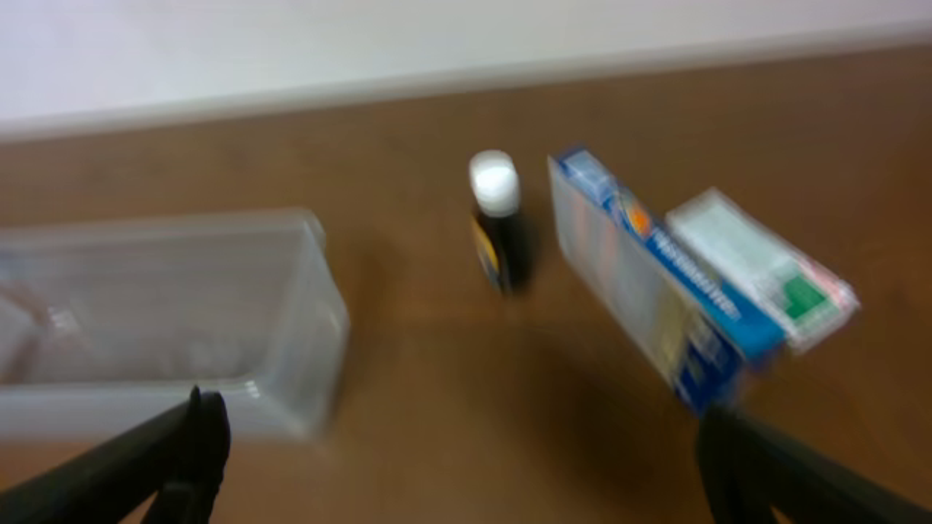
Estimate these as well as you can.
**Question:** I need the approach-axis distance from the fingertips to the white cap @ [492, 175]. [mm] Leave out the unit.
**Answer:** 227

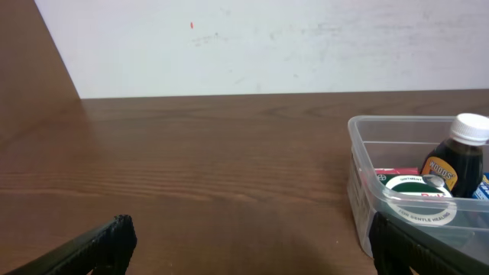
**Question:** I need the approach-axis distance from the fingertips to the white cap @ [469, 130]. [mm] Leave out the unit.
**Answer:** 141

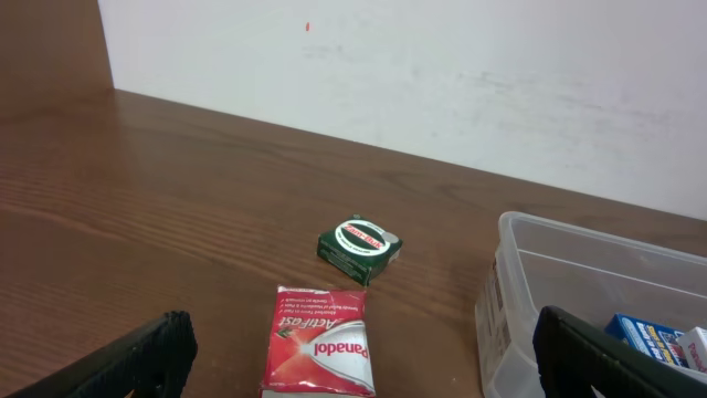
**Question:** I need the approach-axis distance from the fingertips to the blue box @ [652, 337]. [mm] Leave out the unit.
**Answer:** 145

